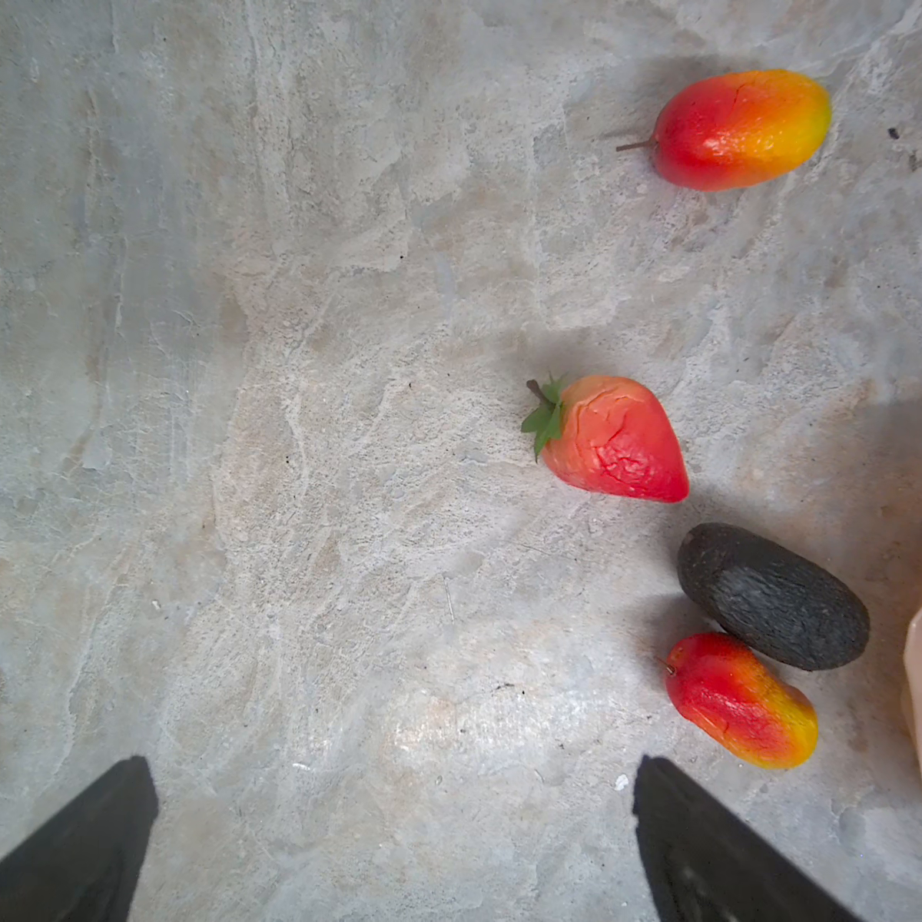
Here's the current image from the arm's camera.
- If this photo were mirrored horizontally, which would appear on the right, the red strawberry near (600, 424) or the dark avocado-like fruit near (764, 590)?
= the red strawberry
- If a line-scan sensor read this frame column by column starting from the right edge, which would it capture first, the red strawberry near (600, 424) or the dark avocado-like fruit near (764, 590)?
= the dark avocado-like fruit
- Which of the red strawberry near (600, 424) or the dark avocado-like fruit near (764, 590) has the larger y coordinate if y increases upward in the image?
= the red strawberry
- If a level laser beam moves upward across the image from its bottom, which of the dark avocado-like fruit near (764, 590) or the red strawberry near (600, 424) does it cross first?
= the dark avocado-like fruit
